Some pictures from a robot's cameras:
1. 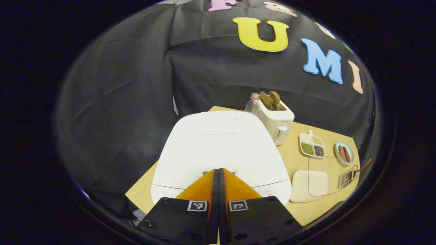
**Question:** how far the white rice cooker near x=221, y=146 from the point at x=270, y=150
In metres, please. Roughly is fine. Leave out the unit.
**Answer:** 0.09

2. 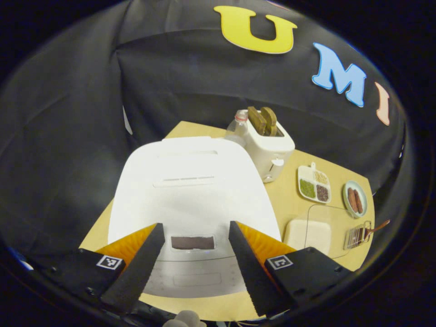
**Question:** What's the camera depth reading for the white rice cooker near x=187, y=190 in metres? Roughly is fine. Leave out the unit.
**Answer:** 0.20

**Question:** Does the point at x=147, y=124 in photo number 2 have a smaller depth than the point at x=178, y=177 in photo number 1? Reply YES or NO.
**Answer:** NO.

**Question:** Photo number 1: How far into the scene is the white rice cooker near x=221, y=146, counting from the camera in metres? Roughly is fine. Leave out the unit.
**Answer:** 0.20

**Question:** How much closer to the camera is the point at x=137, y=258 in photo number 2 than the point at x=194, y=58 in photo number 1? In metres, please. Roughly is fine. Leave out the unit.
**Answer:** 0.56

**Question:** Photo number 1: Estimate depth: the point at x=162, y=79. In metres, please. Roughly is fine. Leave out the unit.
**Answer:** 0.69

